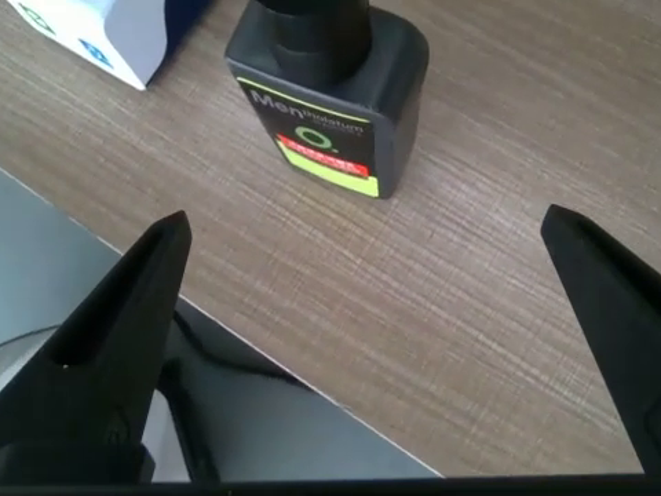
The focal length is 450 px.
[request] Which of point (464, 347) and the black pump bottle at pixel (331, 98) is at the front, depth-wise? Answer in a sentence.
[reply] That would be the black pump bottle at pixel (331, 98).
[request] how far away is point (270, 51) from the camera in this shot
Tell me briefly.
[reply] 5.8 inches or so.
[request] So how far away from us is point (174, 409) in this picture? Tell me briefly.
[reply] Somewhere near 30.2 inches.
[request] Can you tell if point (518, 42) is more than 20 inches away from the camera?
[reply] no
